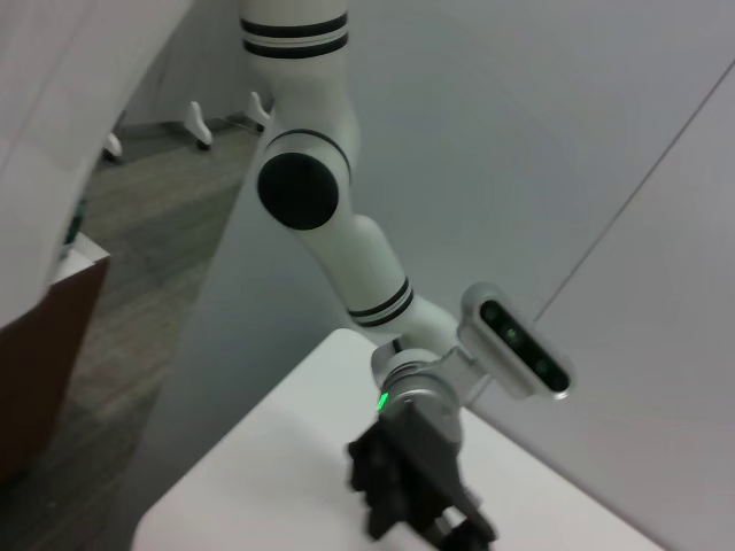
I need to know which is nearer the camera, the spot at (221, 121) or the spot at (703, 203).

spot at (703, 203)

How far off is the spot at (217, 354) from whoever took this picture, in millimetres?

1007

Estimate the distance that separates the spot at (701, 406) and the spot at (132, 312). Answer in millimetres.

1354

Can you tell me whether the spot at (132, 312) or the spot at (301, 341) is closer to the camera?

spot at (301, 341)

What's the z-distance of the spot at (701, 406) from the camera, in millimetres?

780

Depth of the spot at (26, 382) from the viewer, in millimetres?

1067

